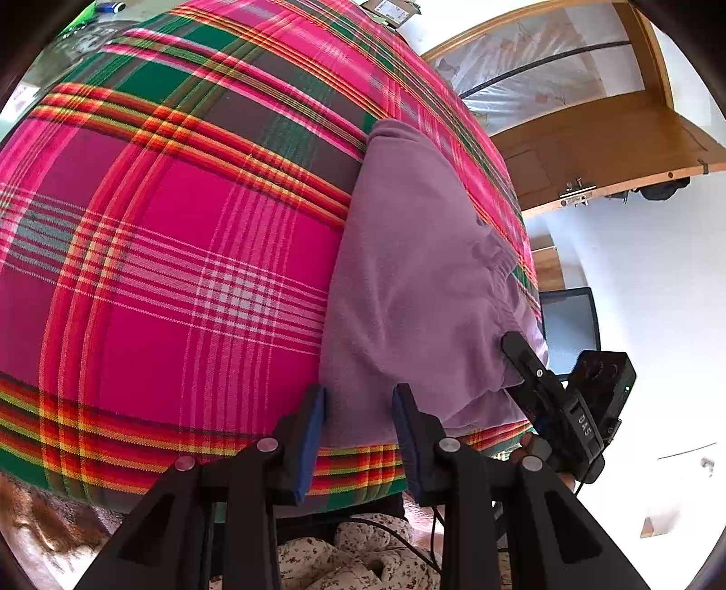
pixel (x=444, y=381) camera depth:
15.6 cm
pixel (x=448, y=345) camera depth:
16.2 cm
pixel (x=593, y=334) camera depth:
91.9 cm
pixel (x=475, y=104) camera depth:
128.4 cm
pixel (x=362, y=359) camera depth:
12.7 cm
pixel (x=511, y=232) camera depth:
44.2 cm
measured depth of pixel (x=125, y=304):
7.5 cm
